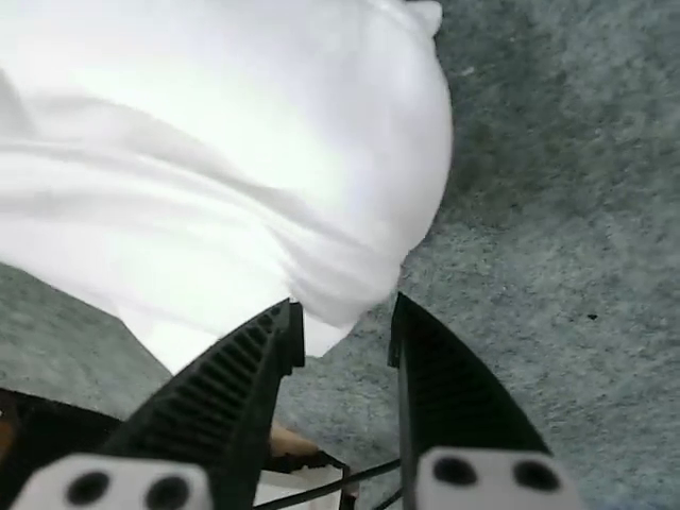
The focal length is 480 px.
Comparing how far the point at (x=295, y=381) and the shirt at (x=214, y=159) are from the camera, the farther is the point at (x=295, y=381).
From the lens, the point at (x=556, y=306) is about 16.8 cm away.
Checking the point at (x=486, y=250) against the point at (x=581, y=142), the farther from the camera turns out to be the point at (x=486, y=250).
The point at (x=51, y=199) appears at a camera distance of 15.1 cm.
